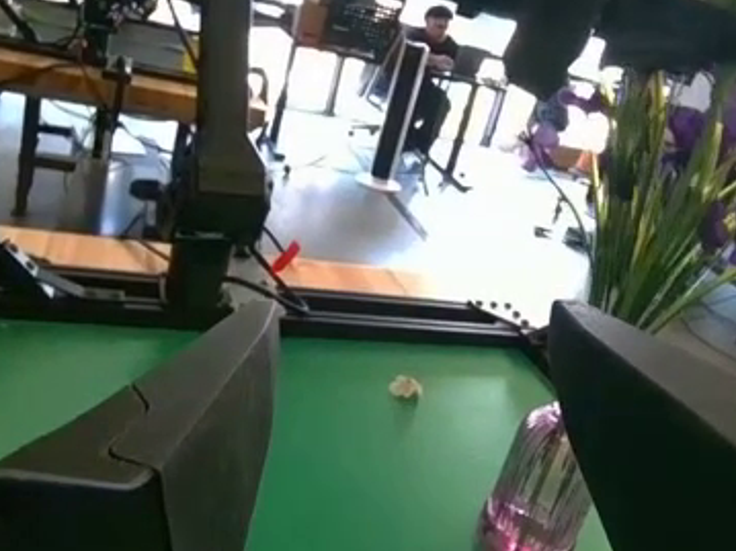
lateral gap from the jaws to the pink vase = 9.8 centimeters to the right
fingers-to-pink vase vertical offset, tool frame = 26.7 centimeters down
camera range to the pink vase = 42.9 centimeters
